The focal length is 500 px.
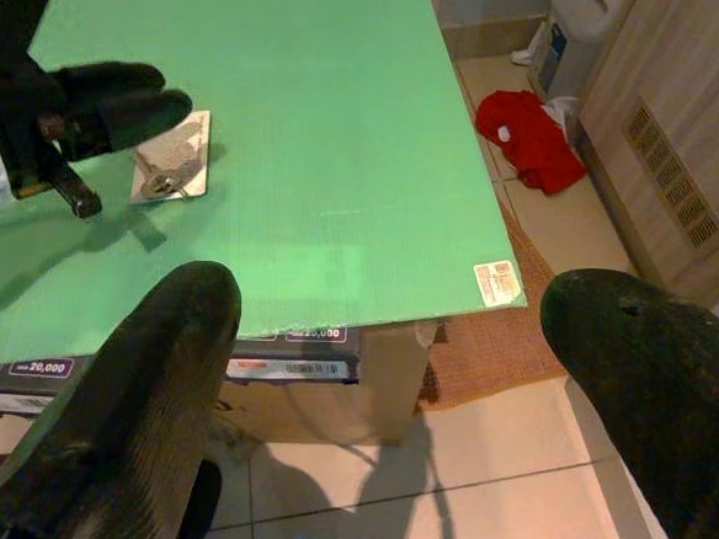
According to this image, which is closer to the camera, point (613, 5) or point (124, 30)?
point (124, 30)

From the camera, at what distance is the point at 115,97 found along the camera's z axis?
0.258 m

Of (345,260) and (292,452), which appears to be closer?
(345,260)

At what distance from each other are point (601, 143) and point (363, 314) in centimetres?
79.5

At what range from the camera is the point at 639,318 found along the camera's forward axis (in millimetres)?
75

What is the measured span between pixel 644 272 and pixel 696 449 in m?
0.908

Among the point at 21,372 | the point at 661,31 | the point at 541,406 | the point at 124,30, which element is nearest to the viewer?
the point at 21,372

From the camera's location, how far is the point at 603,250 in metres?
0.927

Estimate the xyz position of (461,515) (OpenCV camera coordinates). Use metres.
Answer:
(0.155, 0.375, 0.767)

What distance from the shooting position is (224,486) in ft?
2.578

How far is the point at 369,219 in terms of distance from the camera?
1.044 ft

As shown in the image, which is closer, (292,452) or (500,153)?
(292,452)

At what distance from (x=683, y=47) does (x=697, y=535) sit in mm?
814

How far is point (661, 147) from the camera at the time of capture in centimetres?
75.8

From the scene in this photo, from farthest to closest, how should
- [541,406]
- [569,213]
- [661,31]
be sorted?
[569,213] > [541,406] > [661,31]

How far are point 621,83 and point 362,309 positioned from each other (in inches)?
30.06

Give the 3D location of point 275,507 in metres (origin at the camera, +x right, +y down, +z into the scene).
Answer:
(-0.131, 0.367, 0.773)

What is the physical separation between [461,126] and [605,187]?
677 millimetres

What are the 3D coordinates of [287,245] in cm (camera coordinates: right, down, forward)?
(-4.5, -1.5, 30.9)

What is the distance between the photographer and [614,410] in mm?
81

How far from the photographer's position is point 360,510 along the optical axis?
0.772 metres

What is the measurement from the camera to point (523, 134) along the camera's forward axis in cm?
99.6

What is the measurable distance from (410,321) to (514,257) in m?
0.077
